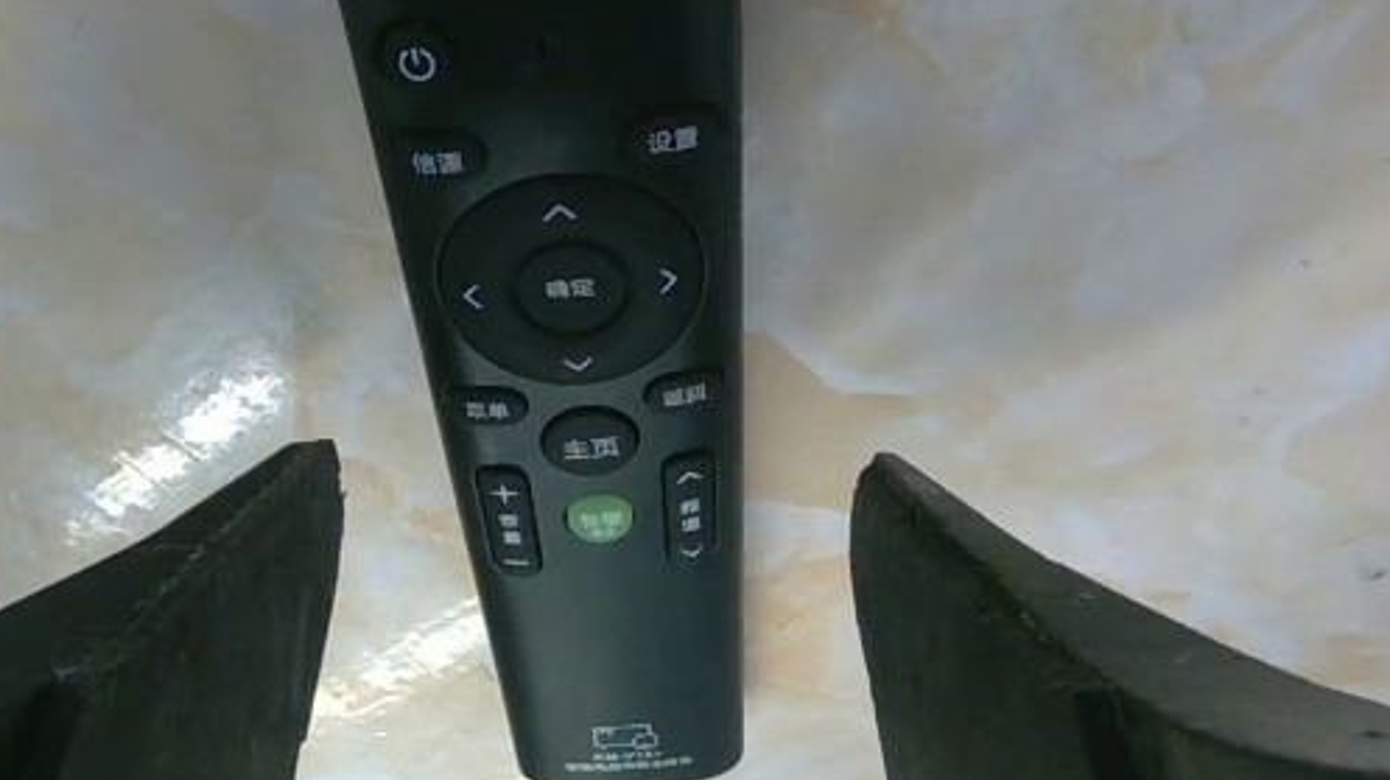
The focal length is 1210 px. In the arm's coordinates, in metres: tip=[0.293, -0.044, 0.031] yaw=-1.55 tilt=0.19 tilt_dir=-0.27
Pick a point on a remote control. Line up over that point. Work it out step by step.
Remote control: pixel (535, 6)
Where the gripper would land: (582, 458)
Offset right in the picture ≈ -0.005 m
Offset up in the picture ≈ 0.060 m
Picture right, in the arm's axes = (cos(yaw), sin(yaw)) = (cos(-1.55), sin(-1.55)) = (0.021, -1.000)
Picture up, in the arm's axes = (-sin(yaw), cos(yaw)) = (1.000, 0.021)
Move = offset right × picture right + offset up × picture up = -0.005 × (0.021, -1.000) + 0.060 × (1.000, 0.021) = (0.060, 0.006) m
Target = tip + move = (0.293, -0.044) + (0.060, 0.006) = (0.353, -0.038) m
Distance to move = √(0.060² + 0.006²) = 0.060 m
Lined up before the move (within 0.02 m)? 0.060 ≥ 0.02, so no
